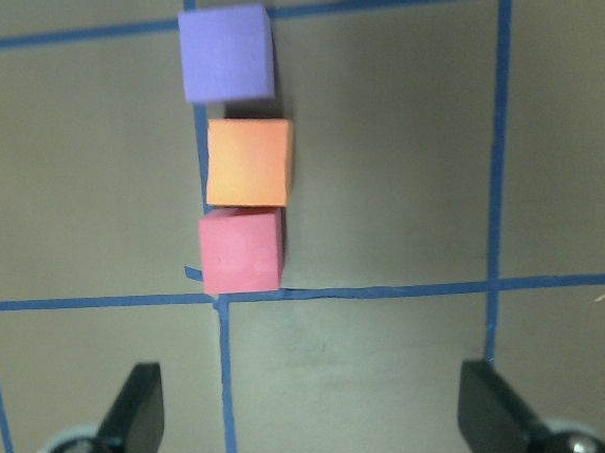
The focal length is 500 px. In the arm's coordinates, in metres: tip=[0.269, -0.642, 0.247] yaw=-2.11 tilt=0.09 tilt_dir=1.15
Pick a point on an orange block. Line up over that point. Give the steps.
Orange block: pixel (249, 150)
Going straight down, the gripper lands at: (324, 228)
Gap right in the picture ≈ -0.054 m
Gap up in the picture ≈ 0.068 m
Picture right, in the arm's axes = (cos(yaw), sin(yaw)) = (cos(-2.11), sin(-2.11)) = (-0.513, -0.858)
Picture up, in the arm's axes = (-sin(yaw), cos(yaw)) = (0.858, -0.513)
Move = gap right × picture right + gap up × picture up = -0.054 × (-0.513, -0.858) + 0.068 × (0.858, -0.513) = (0.086, 0.011) m
Target = tip + move = (0.269, -0.642) + (0.086, 0.011) = (0.355, -0.631) m
Distance to move = √(0.086² + 0.011²) = 0.087 m
Lined up already (within 0.02 m)? 0.087 ≥ 0.02, so no
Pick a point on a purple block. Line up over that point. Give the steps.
Purple block: pixel (225, 41)
Going straight down, the gripper lands at: (324, 228)
Gap right in the picture ≈ -0.065 m
Gap up in the picture ≈ 0.140 m
Picture right, in the arm's axes = (cos(yaw), sin(yaw)) = (cos(-2.11), sin(-2.11)) = (-0.513, -0.858)
Picture up, in the arm's axes = (-sin(yaw), cos(yaw)) = (0.858, -0.513)
Move = gap right × picture right + gap up × picture up = -0.065 × (-0.513, -0.858) + 0.140 × (0.858, -0.513) = (0.153, -0.016) m
Target = tip + move = (0.269, -0.642) + (0.153, -0.016) = (0.422, -0.658) m
Distance to move = √(0.153² + (-0.016)²) = 0.154 m
Lined up already (within 0.02 m)? 0.154 ≥ 0.02, so no
